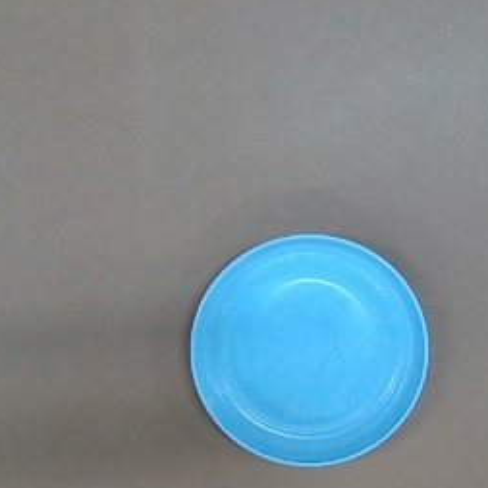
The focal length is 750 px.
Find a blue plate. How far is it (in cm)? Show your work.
Location: (309, 350)
Edges: (189, 350), (429, 350)
Apparent size = 429 - 189 = 240 px
Real size: about 19.9 cm
Distance = focal length * real size / apparent size = 750 * 19.9 / 240 = 62.2 cm
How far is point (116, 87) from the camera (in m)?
0.612
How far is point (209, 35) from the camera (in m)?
0.602
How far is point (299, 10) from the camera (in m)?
0.597
